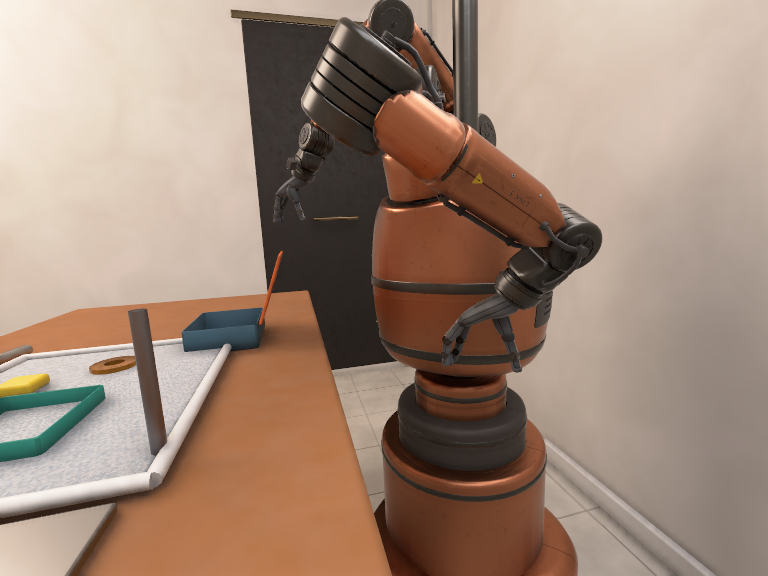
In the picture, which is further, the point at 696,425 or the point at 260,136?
the point at 260,136

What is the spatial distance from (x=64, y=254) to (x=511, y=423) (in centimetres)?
245.1

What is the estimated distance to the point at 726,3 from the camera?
2.649ft

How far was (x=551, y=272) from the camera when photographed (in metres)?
0.453

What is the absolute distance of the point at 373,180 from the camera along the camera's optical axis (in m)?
2.366

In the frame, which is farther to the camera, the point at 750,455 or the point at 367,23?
the point at 750,455

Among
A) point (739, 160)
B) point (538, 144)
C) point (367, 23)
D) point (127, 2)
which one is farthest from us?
point (127, 2)

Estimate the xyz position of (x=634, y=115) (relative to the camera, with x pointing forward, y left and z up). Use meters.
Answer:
(1.039, -0.725, 0.499)

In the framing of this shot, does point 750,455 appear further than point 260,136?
No

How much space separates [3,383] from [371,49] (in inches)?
27.00

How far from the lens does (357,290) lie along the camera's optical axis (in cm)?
244.8

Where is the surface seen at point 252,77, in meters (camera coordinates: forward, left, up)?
(2.106, 0.771, 1.234)

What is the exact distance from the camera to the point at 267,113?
2.153 m

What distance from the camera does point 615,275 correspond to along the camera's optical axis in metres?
1.145

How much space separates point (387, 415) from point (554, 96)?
1652mm

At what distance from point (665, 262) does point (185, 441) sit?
118.0cm

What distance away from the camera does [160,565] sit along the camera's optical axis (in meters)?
0.254

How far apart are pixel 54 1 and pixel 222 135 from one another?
0.971m

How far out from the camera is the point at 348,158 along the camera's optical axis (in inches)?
90.82

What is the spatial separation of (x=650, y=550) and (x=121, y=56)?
10.292ft

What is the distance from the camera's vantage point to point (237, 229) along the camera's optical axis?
2210 mm

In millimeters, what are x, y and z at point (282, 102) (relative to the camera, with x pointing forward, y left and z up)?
(2165, 612, 1118)

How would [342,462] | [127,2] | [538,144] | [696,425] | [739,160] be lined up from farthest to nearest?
[127,2], [538,144], [696,425], [739,160], [342,462]
